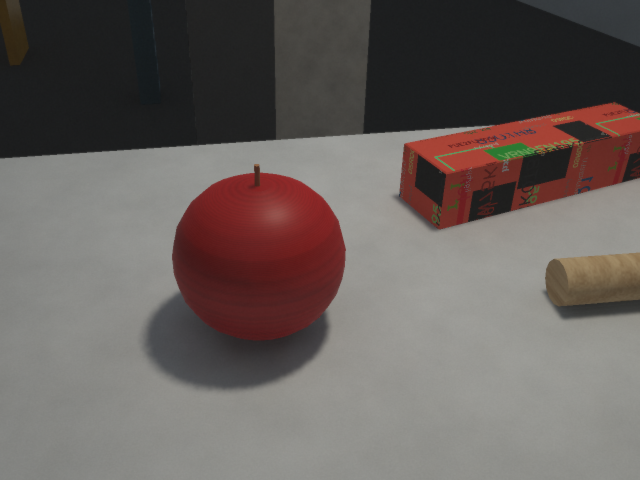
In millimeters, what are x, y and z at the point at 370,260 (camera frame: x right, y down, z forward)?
(29, 12, 389)

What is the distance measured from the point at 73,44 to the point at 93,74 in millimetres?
506

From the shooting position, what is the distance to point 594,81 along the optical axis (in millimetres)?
3123

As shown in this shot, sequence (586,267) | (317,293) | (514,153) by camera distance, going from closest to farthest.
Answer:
(317,293), (586,267), (514,153)

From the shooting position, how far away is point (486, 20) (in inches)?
157.82

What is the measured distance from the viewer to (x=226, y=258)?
284mm

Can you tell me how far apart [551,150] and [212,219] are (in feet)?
0.796

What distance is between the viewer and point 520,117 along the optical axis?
2.732 metres

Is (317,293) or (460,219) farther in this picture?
(460,219)

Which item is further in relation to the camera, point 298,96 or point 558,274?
point 298,96

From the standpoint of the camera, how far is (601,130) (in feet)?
1.495

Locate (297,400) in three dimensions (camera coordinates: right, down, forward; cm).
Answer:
(-1.0, 7.1, 29.6)

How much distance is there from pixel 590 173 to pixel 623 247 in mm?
71

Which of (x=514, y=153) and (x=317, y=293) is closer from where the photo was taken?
(x=317, y=293)

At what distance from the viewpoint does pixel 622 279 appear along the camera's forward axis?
1.128 ft

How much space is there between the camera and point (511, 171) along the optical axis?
42.1cm

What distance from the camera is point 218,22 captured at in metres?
1.485

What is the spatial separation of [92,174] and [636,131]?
1.235ft

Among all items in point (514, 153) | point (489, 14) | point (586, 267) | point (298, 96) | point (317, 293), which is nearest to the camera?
point (317, 293)

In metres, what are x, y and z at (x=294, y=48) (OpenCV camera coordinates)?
(-0.073, -0.545, 1.911)

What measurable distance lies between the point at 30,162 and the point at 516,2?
4.461m

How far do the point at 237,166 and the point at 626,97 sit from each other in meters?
2.896

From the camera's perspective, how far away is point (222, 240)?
28.5 cm
